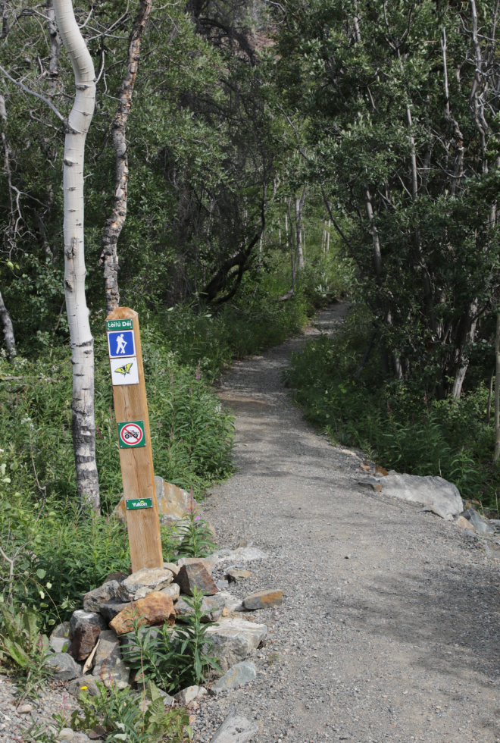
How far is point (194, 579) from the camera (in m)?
4.46
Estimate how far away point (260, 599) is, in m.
4.56
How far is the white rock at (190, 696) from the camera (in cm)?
376.0
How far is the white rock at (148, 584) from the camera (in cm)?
425.8
